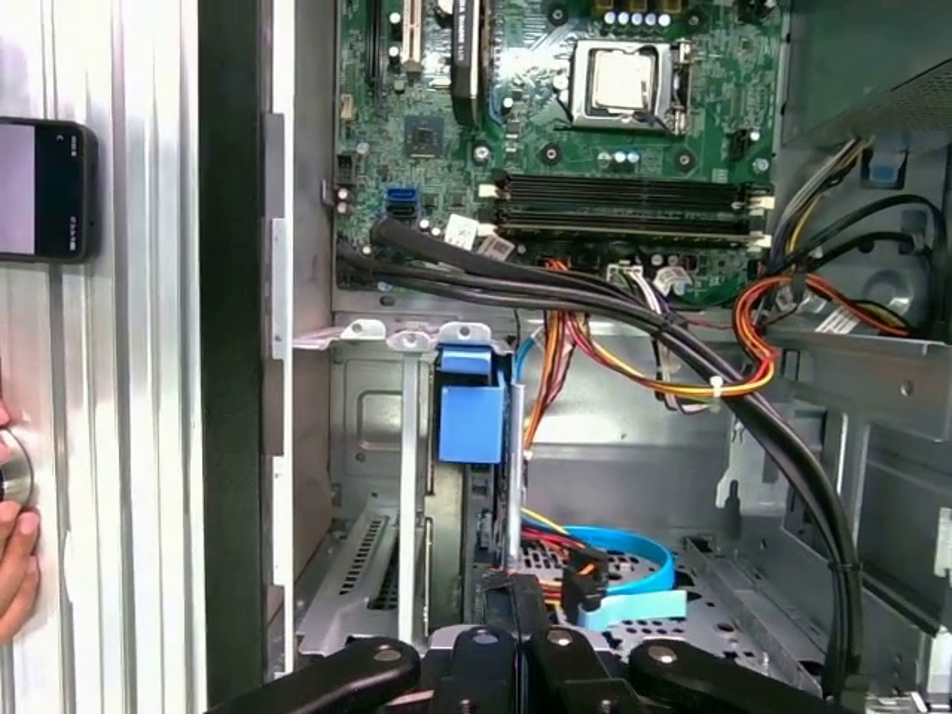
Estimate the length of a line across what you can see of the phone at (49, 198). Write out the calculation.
Actual span ~ 7.8 cm
Edges: (49, 121), (49, 261)
Apparent span = 261 - 121 = 140 px
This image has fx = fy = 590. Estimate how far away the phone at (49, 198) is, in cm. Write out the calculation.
Depth = focal length * actual span / apparent span = 590 * 7.8 / 140 = 32.9 cm
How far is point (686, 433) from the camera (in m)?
0.363
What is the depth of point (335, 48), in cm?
32.7
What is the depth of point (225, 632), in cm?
19.1
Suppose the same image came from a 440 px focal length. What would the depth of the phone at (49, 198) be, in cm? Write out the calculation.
Depth = focal length * actual span / apparent span = 440 * 7.8 / 140 = 24.5 cm
